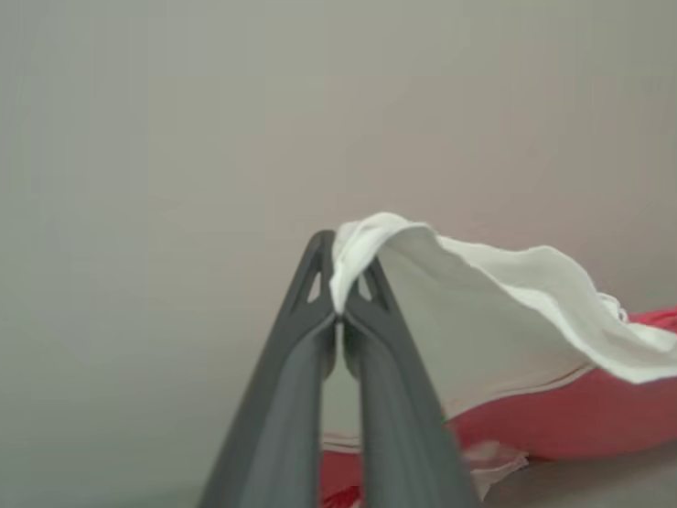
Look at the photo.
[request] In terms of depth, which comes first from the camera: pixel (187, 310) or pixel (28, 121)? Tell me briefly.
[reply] From the camera's viewpoint, the closer of pixel (187, 310) and pixel (28, 121) is pixel (28, 121).
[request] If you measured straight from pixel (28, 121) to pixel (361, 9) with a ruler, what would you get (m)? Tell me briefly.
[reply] The straight-line distance between pixel (28, 121) and pixel (361, 9) is 0.239 m.
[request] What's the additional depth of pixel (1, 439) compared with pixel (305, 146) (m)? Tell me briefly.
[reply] Pixel (1, 439) is more remote from the camera than pixel (305, 146) by 0.084 m.
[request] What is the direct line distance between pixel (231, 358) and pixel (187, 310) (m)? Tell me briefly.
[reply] Measured in 3D, the distance from pixel (231, 358) to pixel (187, 310) is 0.065 m.
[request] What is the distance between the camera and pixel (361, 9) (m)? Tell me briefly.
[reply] From where the picture was taken, pixel (361, 9) is about 0.290 m away.
